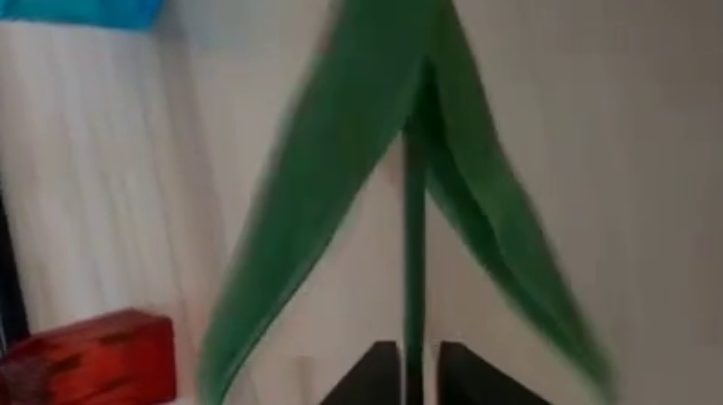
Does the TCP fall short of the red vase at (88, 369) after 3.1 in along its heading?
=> yep
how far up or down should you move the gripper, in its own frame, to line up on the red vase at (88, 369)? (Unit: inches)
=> It's 4.0 in down.
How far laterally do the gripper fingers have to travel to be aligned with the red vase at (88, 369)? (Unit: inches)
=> Looks like 6.4 in left.
